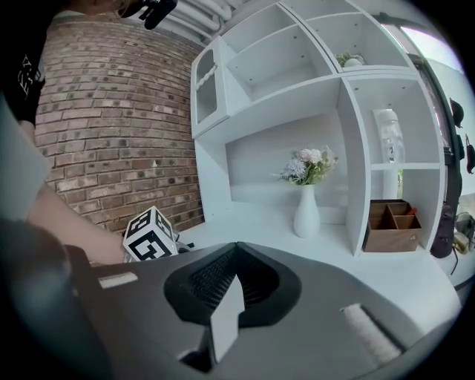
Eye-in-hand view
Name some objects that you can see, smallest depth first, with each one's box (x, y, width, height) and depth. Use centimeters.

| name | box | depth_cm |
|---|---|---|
| black white marker cube | [123, 206, 55, 55] | 13.1 |
| small potted plant | [279, 146, 59, 92] | 31.9 |
| white flower vase | [294, 185, 27, 53] | 35.5 |

